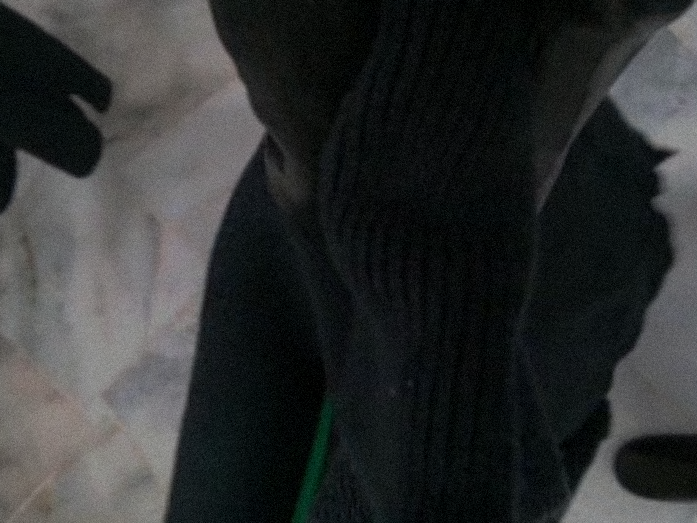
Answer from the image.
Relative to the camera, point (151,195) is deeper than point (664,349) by 22.9 cm.
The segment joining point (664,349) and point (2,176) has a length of 80.4 cm.
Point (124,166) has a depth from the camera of 91.6 cm.
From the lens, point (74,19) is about 94.1 cm away.
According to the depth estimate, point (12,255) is 97.6 cm from the camera.
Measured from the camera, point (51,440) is 95.3 cm away.
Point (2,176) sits 84.1 cm from the camera.
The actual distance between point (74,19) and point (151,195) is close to 28.2 cm.
